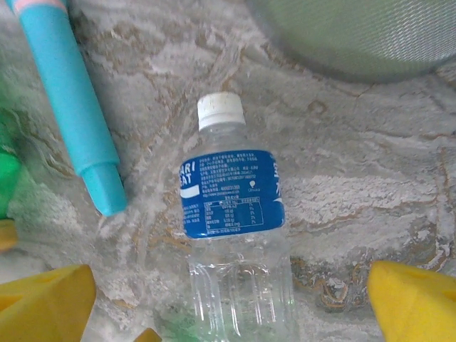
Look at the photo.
> What's the grasp width for the blue label at pixel (230, 189) in millimetres? Just the number.
60
> Who's closer to the camera, the green plastic bottle at pixel (10, 164) or the blue label at pixel (230, 189)?
blue label
> Between the white cap at pixel (217, 107) and the blue label at pixel (230, 189), what's the distance in millimetres? Just the number.
61
